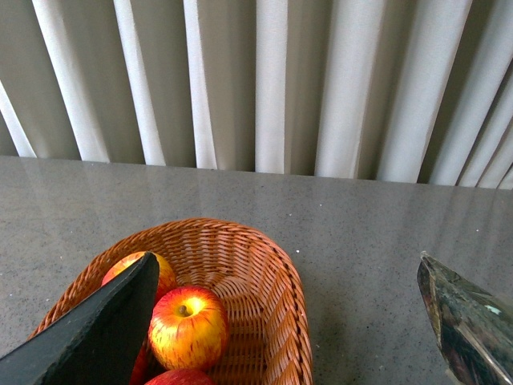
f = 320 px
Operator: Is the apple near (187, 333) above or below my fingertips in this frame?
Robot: below
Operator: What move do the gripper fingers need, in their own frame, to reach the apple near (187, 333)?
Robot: left 64 mm / down 157 mm / forward 92 mm
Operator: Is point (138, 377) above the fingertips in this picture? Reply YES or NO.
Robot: NO
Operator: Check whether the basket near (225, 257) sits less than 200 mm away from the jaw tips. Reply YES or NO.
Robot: NO
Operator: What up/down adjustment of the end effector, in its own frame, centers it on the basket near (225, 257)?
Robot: down 202 mm
